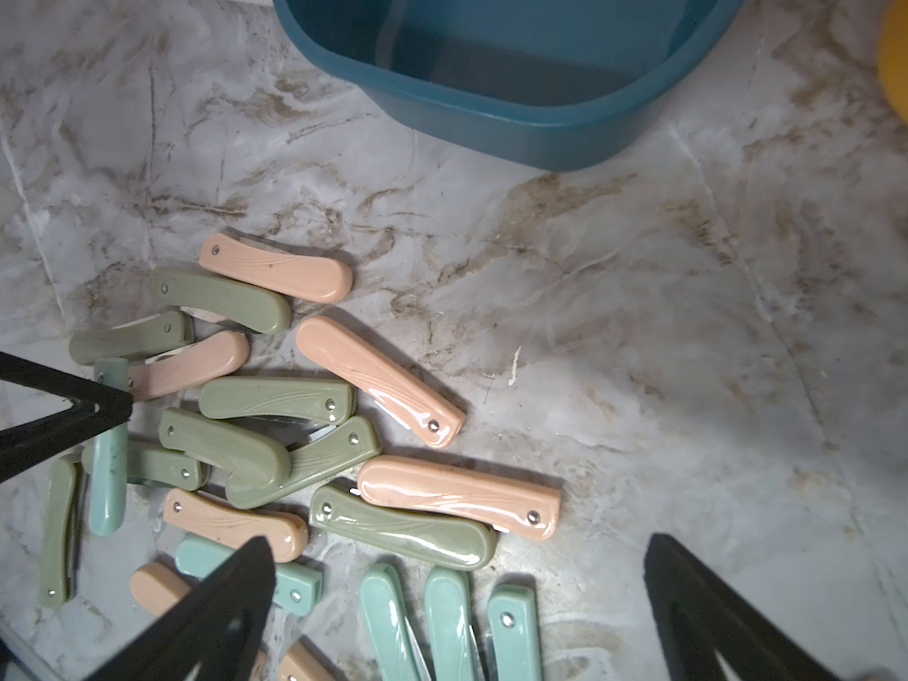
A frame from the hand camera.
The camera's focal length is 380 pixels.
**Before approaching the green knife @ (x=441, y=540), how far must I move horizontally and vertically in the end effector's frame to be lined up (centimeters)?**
1.0cm to the left, 7.0cm down

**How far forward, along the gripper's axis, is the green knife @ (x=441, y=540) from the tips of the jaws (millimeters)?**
~58mm

